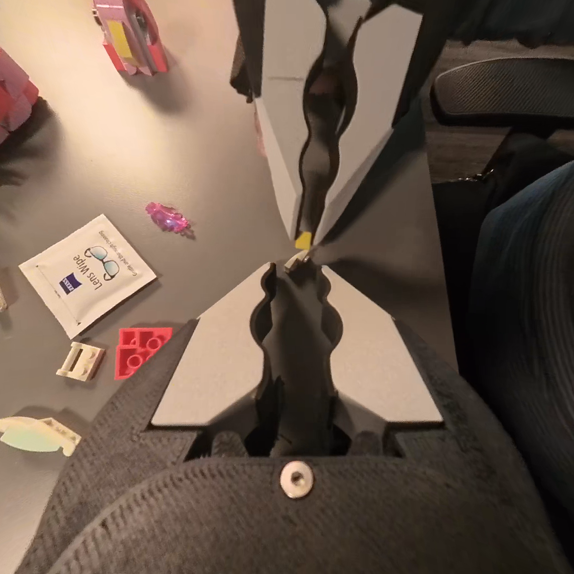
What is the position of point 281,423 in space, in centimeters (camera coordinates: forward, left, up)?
(13.1, 0.2, -6.8)

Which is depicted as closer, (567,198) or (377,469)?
(377,469)

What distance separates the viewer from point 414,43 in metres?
0.114

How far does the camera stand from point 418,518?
0.043m

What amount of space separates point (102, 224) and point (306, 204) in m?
0.120

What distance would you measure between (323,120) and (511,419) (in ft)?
0.864

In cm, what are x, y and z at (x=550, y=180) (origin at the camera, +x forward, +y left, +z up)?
(22.6, -23.1, 9.2)

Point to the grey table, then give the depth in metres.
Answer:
(194, 118), 0.195 metres

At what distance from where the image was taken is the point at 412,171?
0.184 meters

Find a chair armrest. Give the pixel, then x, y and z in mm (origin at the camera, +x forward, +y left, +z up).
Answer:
(523,90), at (302, -271, 223)

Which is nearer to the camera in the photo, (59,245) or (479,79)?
(59,245)

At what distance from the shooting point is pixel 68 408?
0.133 metres

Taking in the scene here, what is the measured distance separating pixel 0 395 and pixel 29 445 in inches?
1.30

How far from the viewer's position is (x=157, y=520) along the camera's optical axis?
0.045 metres

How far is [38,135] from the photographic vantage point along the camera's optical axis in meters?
0.187

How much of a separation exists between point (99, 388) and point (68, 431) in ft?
0.068

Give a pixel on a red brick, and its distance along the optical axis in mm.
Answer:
[138, 351], 141 mm

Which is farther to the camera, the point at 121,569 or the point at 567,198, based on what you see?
the point at 567,198

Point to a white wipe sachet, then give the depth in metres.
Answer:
[87,272], 0.153 metres

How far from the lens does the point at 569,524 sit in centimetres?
18.4

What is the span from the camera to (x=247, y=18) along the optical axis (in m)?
0.110
